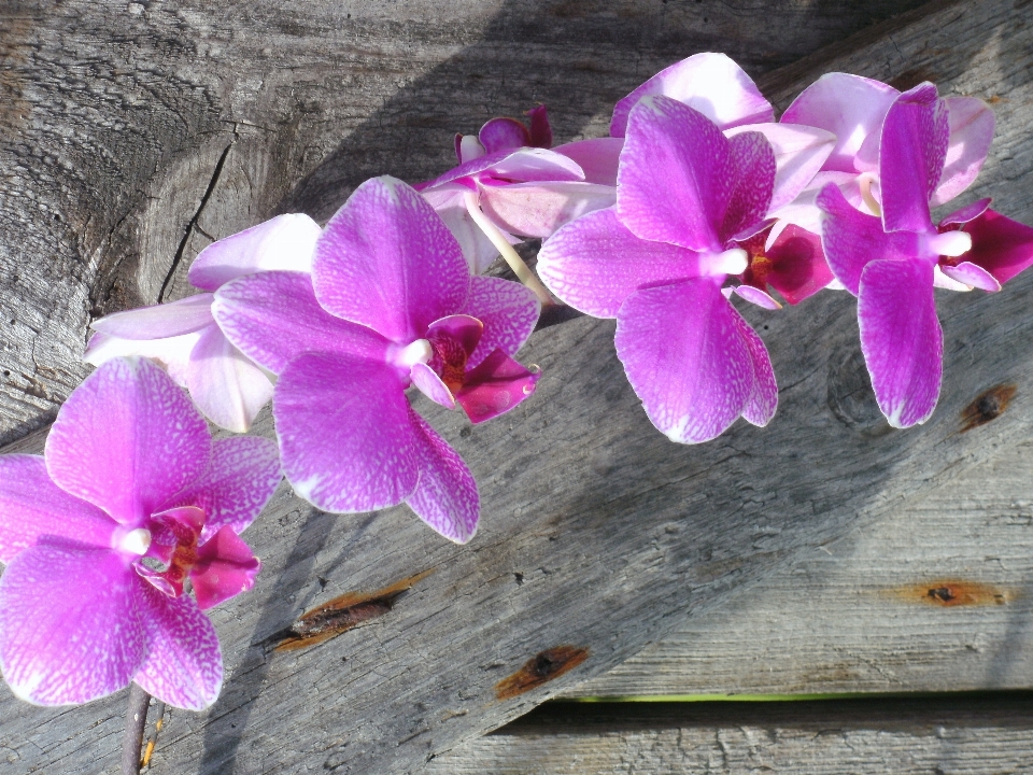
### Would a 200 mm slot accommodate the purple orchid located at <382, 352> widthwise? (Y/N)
Y

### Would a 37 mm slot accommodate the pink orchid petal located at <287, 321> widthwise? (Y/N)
Y

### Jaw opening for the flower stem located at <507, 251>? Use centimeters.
roughly 0.3 cm

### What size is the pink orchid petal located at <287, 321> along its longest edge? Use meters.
roughly 0.039 m

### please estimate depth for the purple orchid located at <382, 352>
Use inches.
roughly 8.7 in

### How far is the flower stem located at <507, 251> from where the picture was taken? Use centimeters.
roughly 24.1 cm

